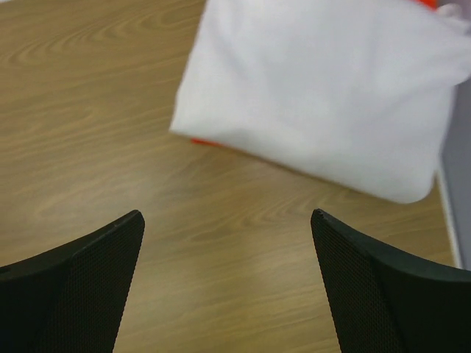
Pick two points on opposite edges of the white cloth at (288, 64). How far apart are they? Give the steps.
Real span ≈ 24.0 cm
Edges: (197, 36), (449, 115)
Span in pixels = √((449 − 197)² + (115 − 36)²) = 264 px
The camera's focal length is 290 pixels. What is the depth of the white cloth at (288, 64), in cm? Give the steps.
Distance from the camera = focal length × real span / span in pixels = 290 × 24.0 / 264 = 26.4 cm
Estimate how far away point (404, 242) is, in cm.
32.1
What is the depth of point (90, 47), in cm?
31.1
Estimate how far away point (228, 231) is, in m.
0.32
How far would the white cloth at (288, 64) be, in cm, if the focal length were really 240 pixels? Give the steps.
Distance from the camera = focal length × real span / span in pixels = 240 × 24.0 / 264 = 21.8 cm
